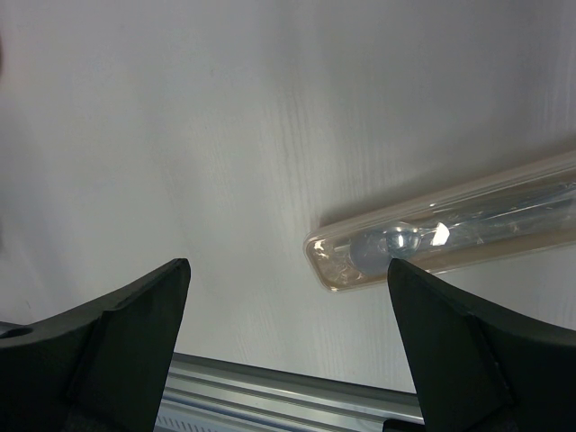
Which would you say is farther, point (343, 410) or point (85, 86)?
point (343, 410)

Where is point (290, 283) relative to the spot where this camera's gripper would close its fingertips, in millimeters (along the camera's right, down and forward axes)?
(1, 36, 155)

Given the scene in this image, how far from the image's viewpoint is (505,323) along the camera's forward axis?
0.078 meters

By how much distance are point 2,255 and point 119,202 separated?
25.4 cm

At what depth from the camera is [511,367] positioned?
0.067m

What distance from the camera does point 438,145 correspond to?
0.215 meters

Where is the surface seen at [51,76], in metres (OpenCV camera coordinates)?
(-0.207, -0.123, 0.300)

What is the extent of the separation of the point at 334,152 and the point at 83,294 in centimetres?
36.7

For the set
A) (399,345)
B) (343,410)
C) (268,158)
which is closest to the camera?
(268,158)

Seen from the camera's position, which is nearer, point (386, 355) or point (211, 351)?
point (386, 355)

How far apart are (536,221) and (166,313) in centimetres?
20.7

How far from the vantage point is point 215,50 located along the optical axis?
0.239m

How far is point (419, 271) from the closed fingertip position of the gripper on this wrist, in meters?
0.054

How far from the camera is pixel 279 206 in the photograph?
0.274 m

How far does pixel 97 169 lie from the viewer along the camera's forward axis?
0.327 m

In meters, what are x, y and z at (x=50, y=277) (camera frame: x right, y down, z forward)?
(-0.303, 0.073, 0.438)

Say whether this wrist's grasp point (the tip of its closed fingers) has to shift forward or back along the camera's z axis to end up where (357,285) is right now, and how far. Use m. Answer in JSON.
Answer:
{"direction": "forward", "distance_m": 0.104}

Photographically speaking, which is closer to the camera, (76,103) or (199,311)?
(76,103)

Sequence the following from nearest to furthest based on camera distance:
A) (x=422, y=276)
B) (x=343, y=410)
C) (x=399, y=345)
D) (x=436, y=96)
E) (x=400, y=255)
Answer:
(x=422, y=276) < (x=436, y=96) < (x=400, y=255) < (x=399, y=345) < (x=343, y=410)

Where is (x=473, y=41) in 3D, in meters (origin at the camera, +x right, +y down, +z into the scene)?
(0.098, -0.096, 0.187)

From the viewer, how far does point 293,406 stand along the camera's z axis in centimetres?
37.3

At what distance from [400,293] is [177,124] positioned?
21.9 cm

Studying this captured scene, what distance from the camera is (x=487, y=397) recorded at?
2.95 inches

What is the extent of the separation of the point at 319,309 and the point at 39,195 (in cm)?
32.2

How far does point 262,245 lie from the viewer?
0.973 feet

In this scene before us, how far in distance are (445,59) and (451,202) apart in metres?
0.082

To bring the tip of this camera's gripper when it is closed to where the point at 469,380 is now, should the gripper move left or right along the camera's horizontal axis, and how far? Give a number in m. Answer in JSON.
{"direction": "right", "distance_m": 0.044}
